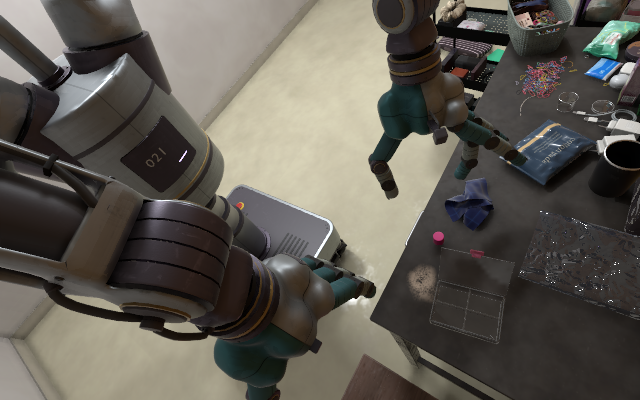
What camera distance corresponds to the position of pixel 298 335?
34.0cm

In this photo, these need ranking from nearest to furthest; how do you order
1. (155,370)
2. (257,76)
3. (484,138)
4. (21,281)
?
(21,281), (484,138), (155,370), (257,76)

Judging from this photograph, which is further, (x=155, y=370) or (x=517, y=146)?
(x=155, y=370)

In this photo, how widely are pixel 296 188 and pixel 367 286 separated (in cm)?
146.3

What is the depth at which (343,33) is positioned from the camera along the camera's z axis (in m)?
2.676

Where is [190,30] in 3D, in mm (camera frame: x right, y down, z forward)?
(-880, -1152, 2217)

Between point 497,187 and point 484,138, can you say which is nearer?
point 484,138

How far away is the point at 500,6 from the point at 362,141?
4.652 feet

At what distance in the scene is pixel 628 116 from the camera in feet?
2.640

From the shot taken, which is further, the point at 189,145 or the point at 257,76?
the point at 257,76

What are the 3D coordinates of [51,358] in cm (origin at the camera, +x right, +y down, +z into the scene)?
(-150.7, 89.0, 183.1)

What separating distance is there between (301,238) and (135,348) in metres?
1.107

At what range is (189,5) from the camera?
2161 millimetres

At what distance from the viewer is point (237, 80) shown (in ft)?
8.669

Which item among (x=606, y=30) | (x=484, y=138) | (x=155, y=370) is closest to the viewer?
(x=484, y=138)

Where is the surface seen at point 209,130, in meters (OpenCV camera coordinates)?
(-0.857, -0.539, 2.530)

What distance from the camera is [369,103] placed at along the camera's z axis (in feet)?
7.015

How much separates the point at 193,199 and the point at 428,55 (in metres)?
0.717

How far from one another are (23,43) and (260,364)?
815 mm

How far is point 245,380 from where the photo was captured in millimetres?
355

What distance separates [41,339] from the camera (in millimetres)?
1928

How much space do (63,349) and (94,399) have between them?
1.388ft

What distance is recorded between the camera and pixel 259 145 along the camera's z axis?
225.3 cm
